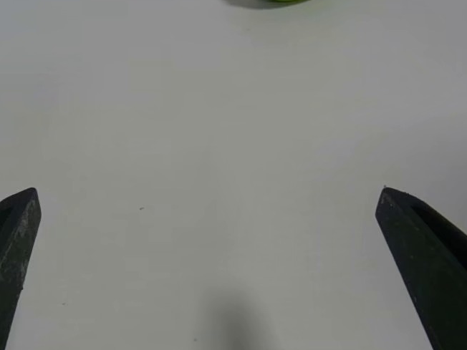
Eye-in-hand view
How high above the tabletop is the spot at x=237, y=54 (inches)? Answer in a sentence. The spot at x=237, y=54 is 0.0 in above the tabletop.
